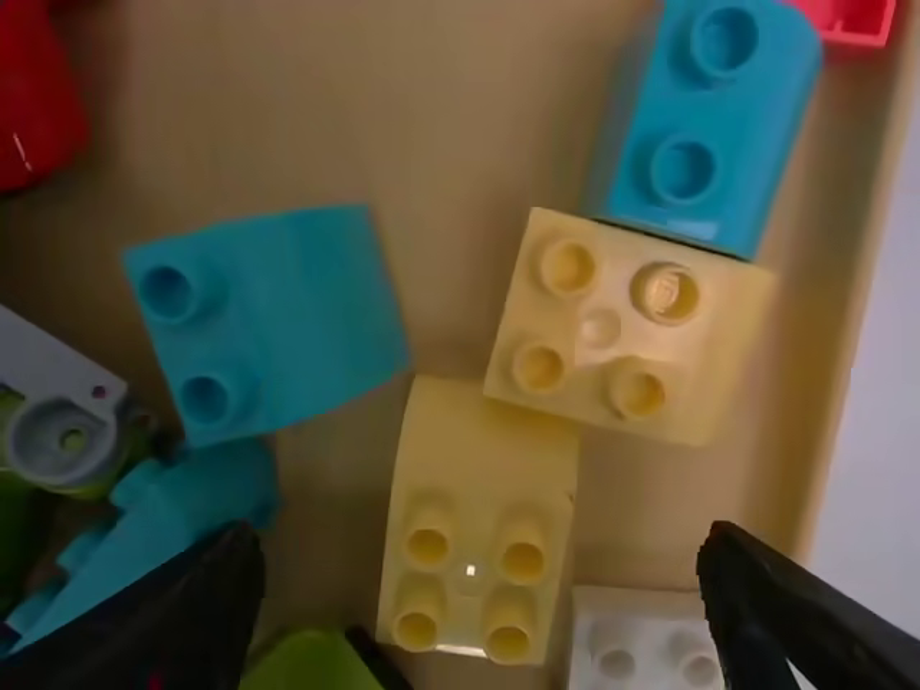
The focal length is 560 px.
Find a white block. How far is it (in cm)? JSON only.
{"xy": [640, 638], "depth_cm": 11.1}
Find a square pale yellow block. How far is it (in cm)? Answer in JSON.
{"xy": [611, 324], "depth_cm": 9.1}
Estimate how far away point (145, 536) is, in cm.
8.8
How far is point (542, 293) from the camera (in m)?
0.092
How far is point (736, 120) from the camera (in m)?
0.076
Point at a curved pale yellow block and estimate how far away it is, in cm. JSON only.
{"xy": [482, 519], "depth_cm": 10.0}
